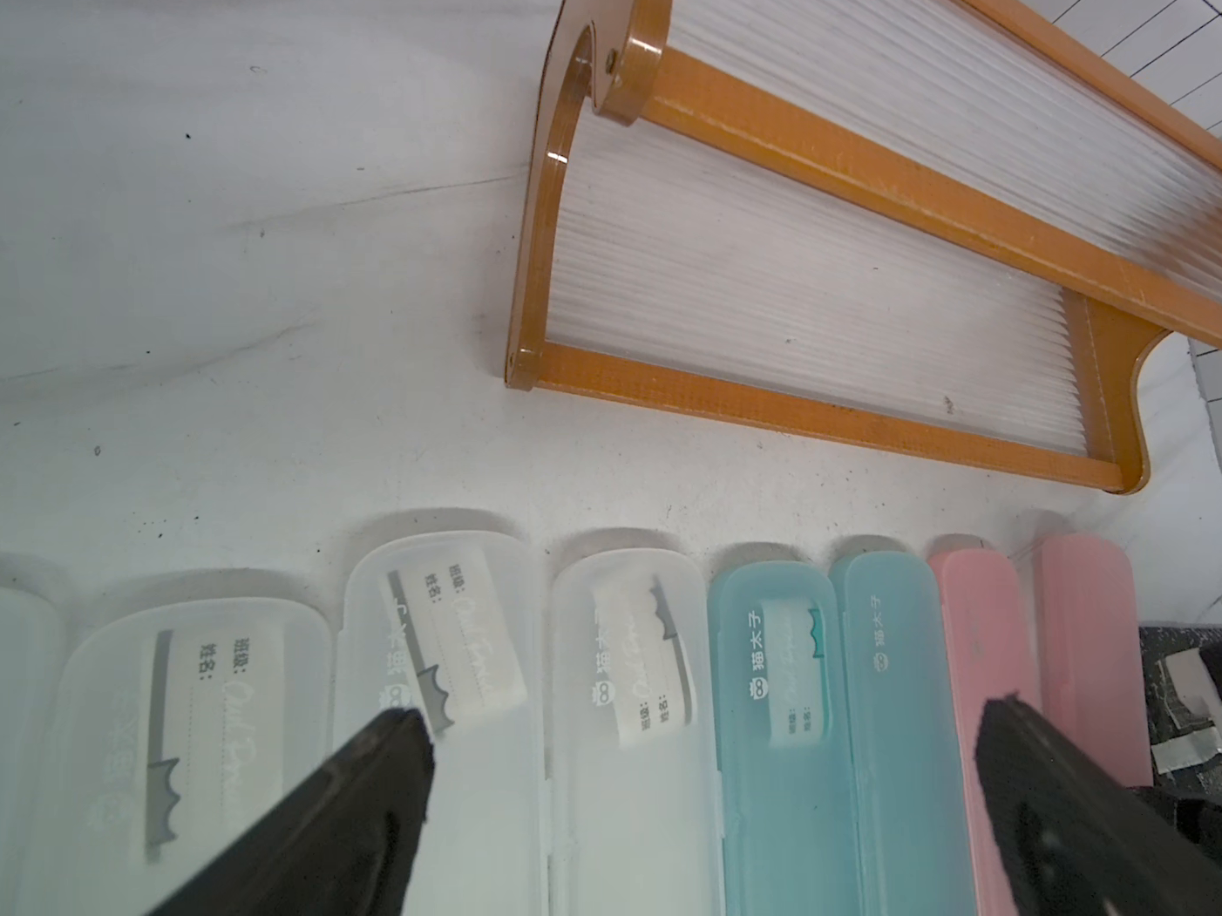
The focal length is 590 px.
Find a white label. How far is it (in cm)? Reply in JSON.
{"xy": [643, 681], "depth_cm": 28.0}
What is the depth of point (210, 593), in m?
0.22
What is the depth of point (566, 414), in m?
0.29
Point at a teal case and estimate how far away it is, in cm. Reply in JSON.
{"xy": [905, 743], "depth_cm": 32.8}
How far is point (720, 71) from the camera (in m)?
0.18
